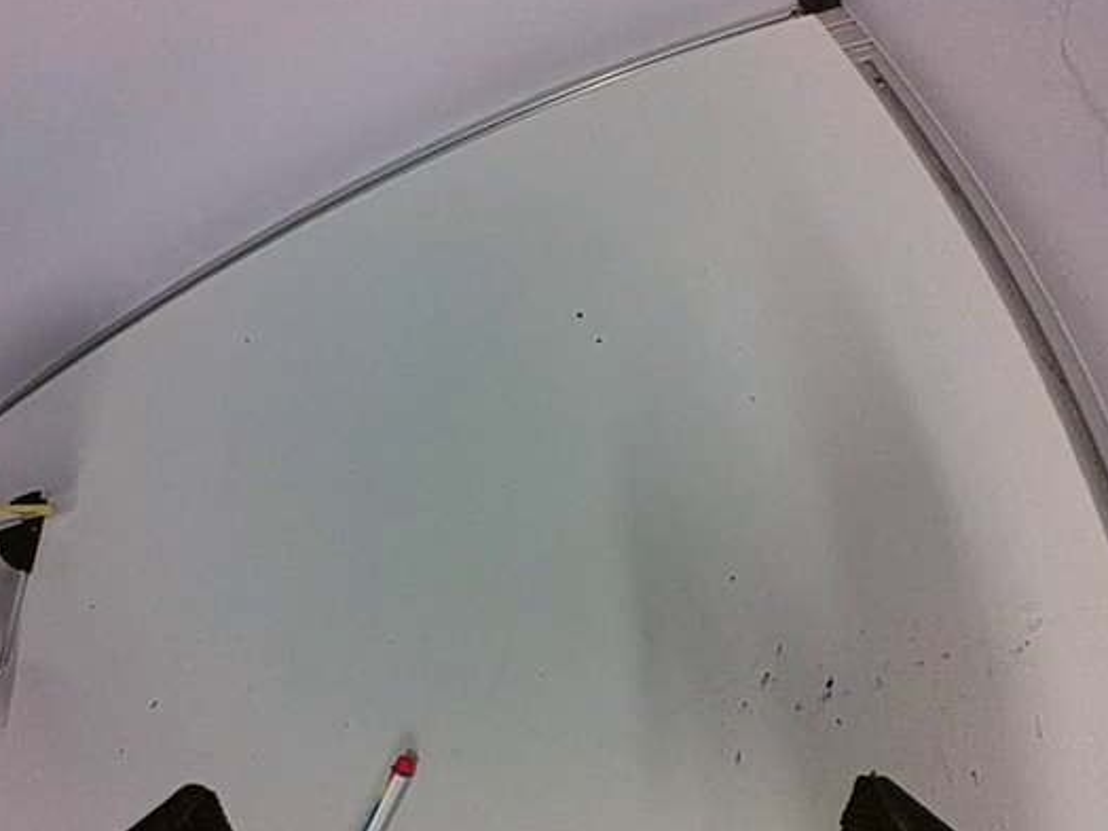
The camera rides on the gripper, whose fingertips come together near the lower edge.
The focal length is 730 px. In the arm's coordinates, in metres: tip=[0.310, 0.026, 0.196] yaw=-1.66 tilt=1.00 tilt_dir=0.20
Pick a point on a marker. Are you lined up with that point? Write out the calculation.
Marker: at (409, 766)
Spot straight below the gripper: (749, 805)
Error right in the picture ≈ -0.156 m
Error up in the picture ≈ 0.023 m
Picture right, in the arm's axes = (cos(yaw), sin(yaw)) = (cos(-1.66), sin(-1.66)) = (-0.089, -0.996)
Picture up, in the arm's axes = (-sin(yaw), cos(yaw)) = (0.996, -0.089)
Move = error right × picture right + error up × picture up = -0.156 × (-0.089, -0.996) + 0.023 × (0.996, -0.089) = (0.037, 0.153) m
New position = tip + move = (0.310, 0.026) + (0.037, 0.153) = (0.347, 0.179) m
Distance to move = √(0.037² + 0.153²) = 0.157 m
Lined up (within 0.02 m)? 0.157 ≥ 0.02, so no
